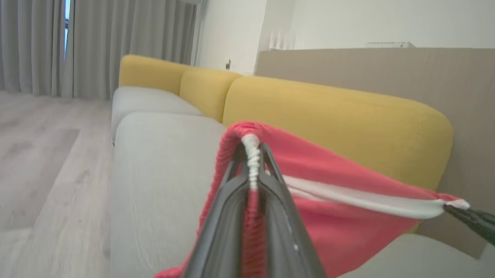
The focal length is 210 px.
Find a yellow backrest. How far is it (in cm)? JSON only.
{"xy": [386, 131], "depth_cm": 57.9}
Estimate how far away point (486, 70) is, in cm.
60.9
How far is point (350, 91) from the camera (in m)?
0.760
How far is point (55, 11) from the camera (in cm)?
226.2
